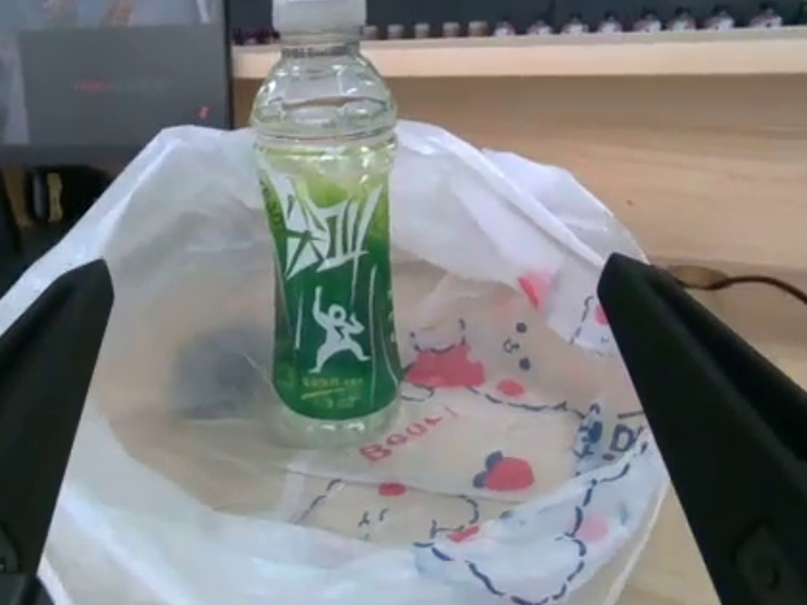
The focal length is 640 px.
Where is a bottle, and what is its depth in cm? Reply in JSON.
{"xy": [323, 118], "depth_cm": 28.1}
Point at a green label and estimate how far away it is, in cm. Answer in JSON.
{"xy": [337, 344], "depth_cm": 32.5}
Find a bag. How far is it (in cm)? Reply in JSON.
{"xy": [221, 534], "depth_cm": 25.5}
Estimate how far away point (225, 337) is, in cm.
38.8
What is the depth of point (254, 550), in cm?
25.6
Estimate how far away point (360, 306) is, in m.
0.319
